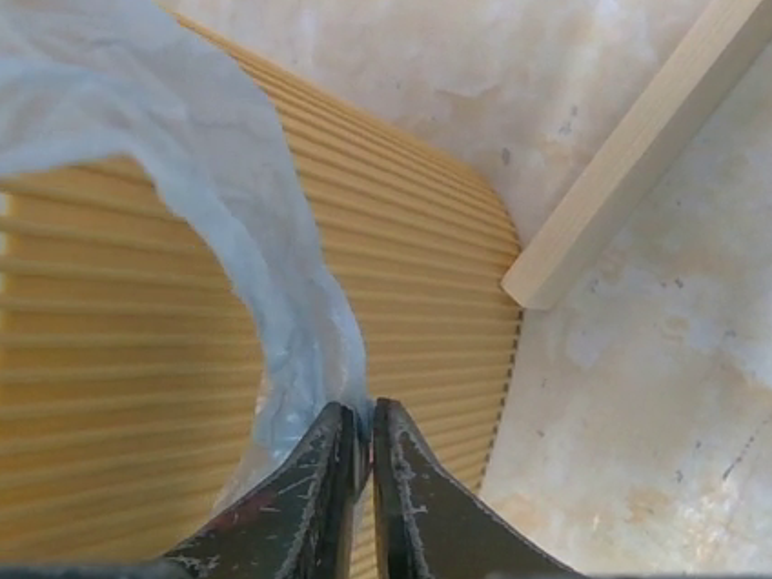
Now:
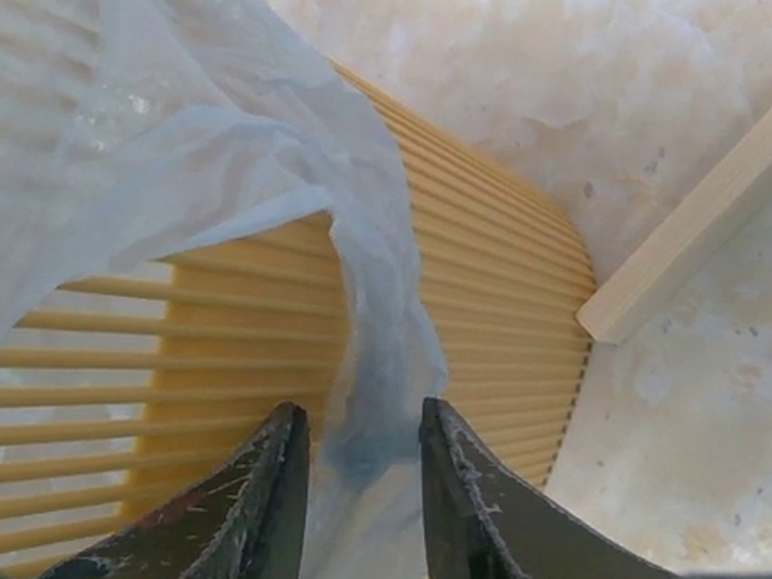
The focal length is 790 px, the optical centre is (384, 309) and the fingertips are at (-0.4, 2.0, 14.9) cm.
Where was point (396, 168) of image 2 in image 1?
[268, 129]
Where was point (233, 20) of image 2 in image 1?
out of view
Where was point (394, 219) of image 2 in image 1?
[269, 181]
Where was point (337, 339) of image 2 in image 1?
[220, 313]
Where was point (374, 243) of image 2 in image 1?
[245, 207]
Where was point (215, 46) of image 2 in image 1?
[44, 12]
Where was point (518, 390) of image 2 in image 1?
[449, 362]
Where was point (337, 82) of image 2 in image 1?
[192, 41]
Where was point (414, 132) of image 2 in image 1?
[299, 98]
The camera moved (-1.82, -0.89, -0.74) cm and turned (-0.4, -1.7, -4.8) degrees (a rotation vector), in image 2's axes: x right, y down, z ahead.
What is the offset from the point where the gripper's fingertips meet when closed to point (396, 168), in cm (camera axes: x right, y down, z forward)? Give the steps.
Match in image 1: (268, 129)
Lens distortion: small
Without the rotation = (268, 129) rotated by (0.4, 1.7, 4.8) degrees = (307, 116)
Shift in x = 307 - 396 = -89 px
Pixels from centre = 307 - 384 = -77 px
Depth = (focal length * move right - pixels from centre * move ahead) / shift = (790 * (-1.82) - (-77) * (-0.74)) / (-89) = (-1437.8 - 56.98) / (-89) = -1494.78 / (-89) = 16.8 cm
Right of the camera = (x - centre x) * depth / focal length = (396 - 384) * 16.8 / 790 = 0.3 cm
Down from the camera = (y - centre y) * depth / focal length = (168 - 309) * 16.8 / 790 = -3.0 cm
Offset = (right, down, depth) - fingertips = (0.3, -3.0, 16.8) - (-0.4, 2.0, 14.9) = (0.7, -5.0, 1.9) cm
Would the fingertips close on that exact spot? no
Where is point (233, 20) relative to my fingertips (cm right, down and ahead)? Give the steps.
Match in image 1: out of view, so can't triangulate
Depth by eye ~ 13.9 cm
Right of the camera = (x - centre x) * depth / focal length = (233 - 384) * 13.9 / 790 = -2.7 cm
Down from the camera = (y - centre y) * depth / focal length = (20 - 309) * 13.9 / 790 = -5.1 cm
Offset = (right, down, depth) - fingertips = (-2.7, -5.1, 13.9) - (-0.4, 2.0, 14.9) = (-2.3, -7.1, -1.0) cm
Would the fingertips close on that exact spot? no
